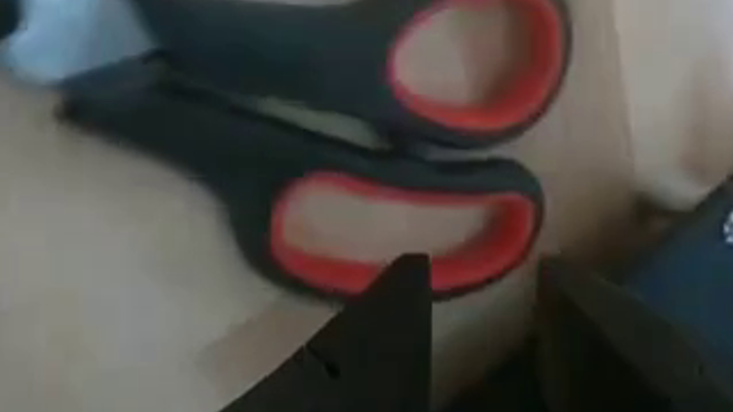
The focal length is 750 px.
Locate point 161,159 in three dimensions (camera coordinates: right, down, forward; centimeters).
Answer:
(-3.5, -0.8, 13.1)

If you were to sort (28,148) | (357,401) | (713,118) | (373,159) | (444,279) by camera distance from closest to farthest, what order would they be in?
(357,401) → (28,148) → (373,159) → (444,279) → (713,118)

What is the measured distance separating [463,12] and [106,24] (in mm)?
71

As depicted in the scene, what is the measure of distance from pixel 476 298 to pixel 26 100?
115 millimetres

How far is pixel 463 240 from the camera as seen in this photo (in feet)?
0.590

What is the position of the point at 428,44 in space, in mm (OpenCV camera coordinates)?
(13, -33, 151)

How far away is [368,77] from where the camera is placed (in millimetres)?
139

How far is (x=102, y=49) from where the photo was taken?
11.7cm

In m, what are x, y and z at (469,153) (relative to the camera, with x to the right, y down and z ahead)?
(0.024, -0.012, 0.170)

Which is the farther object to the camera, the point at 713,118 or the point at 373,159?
the point at 713,118

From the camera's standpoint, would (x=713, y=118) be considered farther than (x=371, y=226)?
Yes

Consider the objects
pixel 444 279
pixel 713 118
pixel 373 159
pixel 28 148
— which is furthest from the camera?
pixel 713 118

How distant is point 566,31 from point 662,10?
1.55 inches

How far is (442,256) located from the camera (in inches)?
7.00

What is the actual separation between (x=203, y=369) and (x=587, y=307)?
9.3 cm

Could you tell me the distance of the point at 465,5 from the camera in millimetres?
152

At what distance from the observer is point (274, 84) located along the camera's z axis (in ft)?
0.435

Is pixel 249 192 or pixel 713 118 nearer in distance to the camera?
pixel 249 192

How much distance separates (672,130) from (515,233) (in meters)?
0.062

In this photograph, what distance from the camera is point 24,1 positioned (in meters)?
0.109

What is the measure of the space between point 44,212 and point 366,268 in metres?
0.066

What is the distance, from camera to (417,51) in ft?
0.493

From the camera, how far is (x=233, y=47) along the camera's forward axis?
0.414 feet
